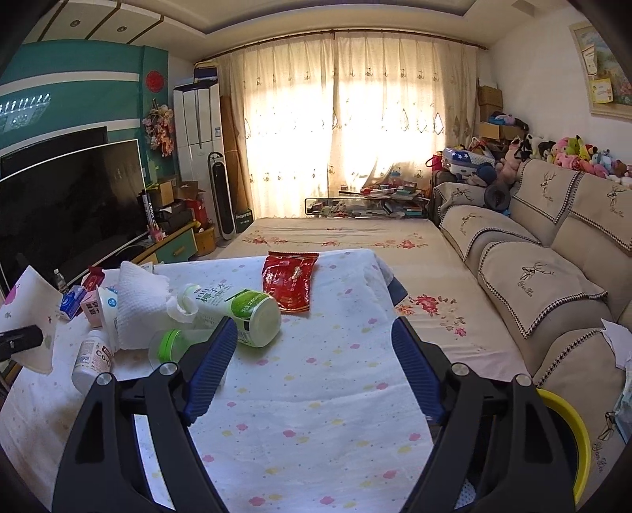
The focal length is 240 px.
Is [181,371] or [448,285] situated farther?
[448,285]

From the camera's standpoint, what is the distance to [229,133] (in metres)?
2.420

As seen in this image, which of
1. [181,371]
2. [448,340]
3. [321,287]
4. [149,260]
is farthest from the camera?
[149,260]

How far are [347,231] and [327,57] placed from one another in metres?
1.957

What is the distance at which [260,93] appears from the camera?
225.6 centimetres

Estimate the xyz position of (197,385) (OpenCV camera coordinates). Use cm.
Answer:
(-4.1, 4.4, 6.9)

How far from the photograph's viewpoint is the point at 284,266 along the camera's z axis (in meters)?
0.358

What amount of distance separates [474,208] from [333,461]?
1.810 m

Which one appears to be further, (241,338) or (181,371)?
(241,338)

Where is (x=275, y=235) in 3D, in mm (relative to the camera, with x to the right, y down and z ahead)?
(-335, -196, 2083)

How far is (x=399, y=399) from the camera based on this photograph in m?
0.180

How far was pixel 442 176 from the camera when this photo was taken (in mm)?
1904

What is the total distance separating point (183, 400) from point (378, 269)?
0.338 meters

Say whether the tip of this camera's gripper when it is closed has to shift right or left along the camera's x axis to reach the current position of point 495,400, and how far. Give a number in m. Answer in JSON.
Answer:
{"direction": "right", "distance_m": 0.060}

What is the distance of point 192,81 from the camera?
1834mm

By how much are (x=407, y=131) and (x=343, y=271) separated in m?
2.522

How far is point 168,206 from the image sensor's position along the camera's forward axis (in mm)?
1815

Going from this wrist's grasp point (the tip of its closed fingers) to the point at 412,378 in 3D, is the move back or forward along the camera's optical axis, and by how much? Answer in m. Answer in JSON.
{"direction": "back", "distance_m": 0.045}

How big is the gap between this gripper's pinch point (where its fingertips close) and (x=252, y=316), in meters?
0.116

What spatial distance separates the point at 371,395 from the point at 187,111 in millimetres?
2757

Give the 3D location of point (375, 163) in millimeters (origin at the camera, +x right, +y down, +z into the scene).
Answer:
(663, -1047, 2472)

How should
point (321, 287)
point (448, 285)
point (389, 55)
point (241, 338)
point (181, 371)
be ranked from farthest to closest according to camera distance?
1. point (389, 55)
2. point (448, 285)
3. point (321, 287)
4. point (241, 338)
5. point (181, 371)

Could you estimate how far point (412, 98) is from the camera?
6.687 ft

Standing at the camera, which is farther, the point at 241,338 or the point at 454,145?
the point at 454,145

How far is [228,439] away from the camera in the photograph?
0.152 m

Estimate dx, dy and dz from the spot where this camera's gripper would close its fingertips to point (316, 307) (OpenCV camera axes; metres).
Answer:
(0.001, 0.026, 0.172)

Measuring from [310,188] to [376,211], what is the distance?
830 millimetres
